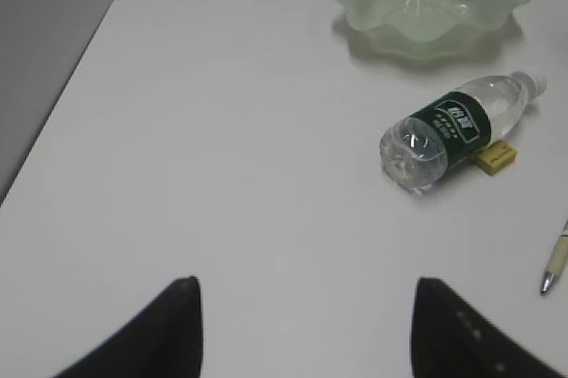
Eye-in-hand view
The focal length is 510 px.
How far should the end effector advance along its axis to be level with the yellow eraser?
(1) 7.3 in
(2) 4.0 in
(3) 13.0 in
(3)
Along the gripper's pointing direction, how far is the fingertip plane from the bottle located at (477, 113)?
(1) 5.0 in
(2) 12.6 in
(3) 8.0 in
(2)
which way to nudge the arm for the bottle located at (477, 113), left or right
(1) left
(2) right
(2)
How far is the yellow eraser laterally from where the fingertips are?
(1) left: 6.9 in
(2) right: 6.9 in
(2)
